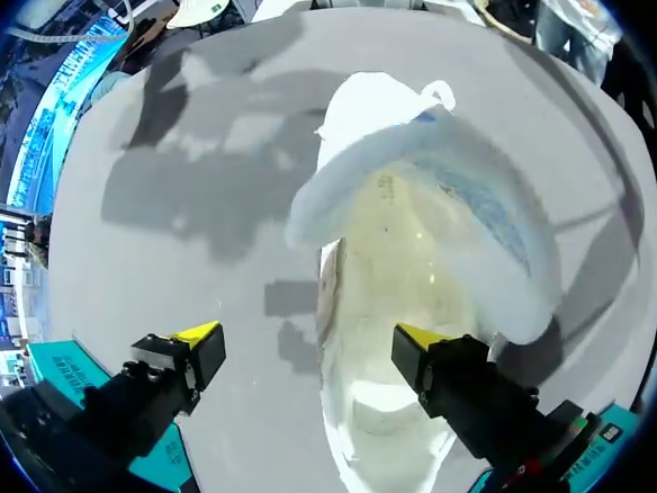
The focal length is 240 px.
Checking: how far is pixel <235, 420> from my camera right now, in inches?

approximately 7.5 inches

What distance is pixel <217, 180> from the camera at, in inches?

approximately 8.4 inches

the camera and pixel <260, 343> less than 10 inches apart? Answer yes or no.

yes

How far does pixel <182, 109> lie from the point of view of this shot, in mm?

approximately 235 millimetres

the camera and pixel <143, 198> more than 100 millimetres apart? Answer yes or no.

yes

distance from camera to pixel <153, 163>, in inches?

approximately 9.2 inches

